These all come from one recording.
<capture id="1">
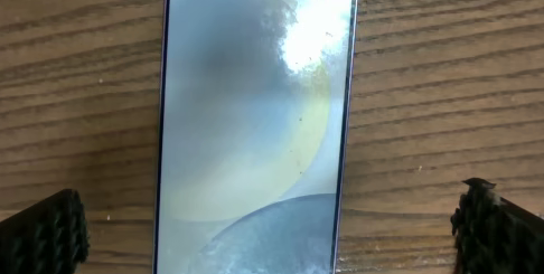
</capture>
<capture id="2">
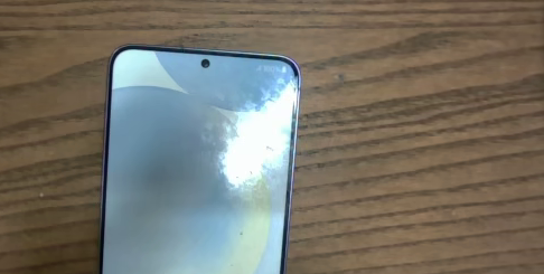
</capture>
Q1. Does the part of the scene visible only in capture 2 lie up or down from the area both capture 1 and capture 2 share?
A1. up

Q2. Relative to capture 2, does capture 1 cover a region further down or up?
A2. down

